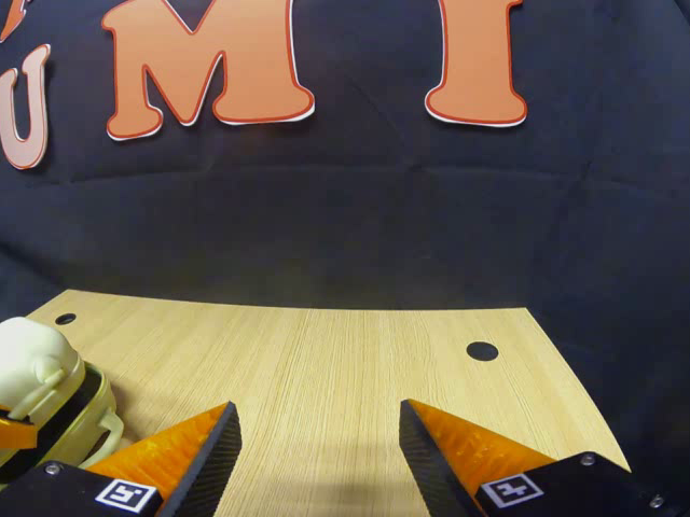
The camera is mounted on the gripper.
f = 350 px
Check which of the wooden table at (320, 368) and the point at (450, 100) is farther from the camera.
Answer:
the wooden table at (320, 368)
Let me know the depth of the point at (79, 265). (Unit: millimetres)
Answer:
591 millimetres
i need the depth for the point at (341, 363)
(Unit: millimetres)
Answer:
490 millimetres
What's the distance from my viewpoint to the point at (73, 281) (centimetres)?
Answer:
61.8 centimetres
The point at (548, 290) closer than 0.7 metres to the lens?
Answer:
yes
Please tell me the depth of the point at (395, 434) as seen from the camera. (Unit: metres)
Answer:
0.363 metres
